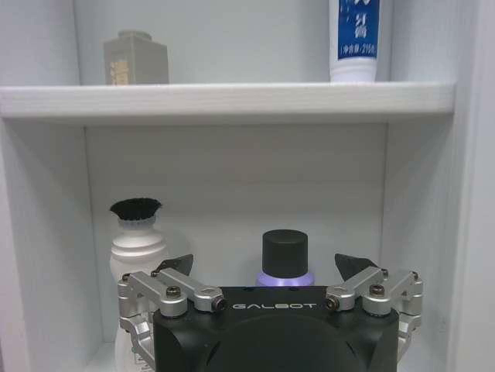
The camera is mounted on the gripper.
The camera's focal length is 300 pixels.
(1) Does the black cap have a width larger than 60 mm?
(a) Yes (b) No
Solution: b
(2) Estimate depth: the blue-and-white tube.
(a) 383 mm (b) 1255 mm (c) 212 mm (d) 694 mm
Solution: c
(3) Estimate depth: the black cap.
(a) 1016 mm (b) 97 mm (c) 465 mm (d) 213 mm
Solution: d
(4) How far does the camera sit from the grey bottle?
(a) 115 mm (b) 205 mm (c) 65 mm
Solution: b
